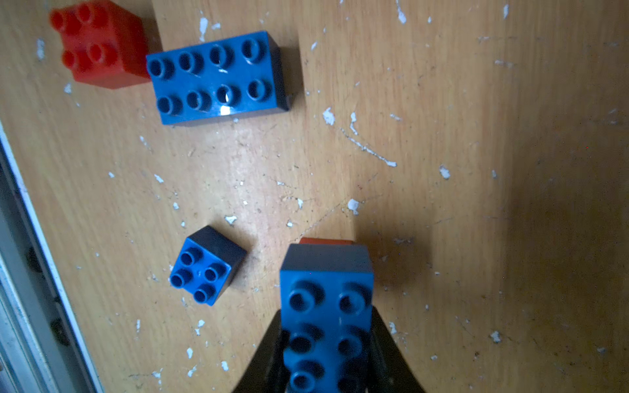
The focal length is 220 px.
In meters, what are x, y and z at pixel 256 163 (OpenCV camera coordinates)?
(-0.037, -0.017, 0.132)

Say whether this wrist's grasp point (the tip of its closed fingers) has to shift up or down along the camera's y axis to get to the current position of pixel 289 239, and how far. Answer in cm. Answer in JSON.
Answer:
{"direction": "up", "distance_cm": 2.4}

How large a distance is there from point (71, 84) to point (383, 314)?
0.239 m

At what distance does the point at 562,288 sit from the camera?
0.408ft

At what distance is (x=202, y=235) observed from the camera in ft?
0.445

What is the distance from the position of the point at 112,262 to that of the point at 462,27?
25.8cm

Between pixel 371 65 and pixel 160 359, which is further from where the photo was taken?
pixel 160 359

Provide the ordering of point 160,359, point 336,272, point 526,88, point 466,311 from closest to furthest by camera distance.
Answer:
1. point 336,272
2. point 526,88
3. point 466,311
4. point 160,359

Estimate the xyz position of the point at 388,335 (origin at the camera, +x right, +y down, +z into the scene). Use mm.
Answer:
(24, 45, 76)

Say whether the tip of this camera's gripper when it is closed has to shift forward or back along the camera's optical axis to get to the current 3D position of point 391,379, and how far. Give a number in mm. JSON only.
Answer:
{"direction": "back", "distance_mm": 34}

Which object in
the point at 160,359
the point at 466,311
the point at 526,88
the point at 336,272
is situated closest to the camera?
the point at 336,272

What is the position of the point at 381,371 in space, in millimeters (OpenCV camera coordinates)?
(19, 49, 65)

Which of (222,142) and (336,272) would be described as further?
(222,142)

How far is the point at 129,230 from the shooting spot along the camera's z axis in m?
0.155

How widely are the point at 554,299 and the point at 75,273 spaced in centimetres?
32.7

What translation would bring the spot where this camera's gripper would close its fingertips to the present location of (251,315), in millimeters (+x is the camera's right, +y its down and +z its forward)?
(-49, 30, 62)

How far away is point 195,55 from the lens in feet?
0.340

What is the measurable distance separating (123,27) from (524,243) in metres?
0.241

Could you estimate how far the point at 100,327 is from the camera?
17.9 centimetres

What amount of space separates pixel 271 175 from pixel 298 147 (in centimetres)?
2.3

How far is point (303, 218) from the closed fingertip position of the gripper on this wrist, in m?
0.055

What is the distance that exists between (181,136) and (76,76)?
5.4 centimetres

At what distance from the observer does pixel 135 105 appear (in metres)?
0.134

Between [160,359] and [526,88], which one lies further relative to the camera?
[160,359]

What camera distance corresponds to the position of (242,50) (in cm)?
9.9

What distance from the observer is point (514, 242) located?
0.402ft

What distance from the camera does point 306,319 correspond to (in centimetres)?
7.6
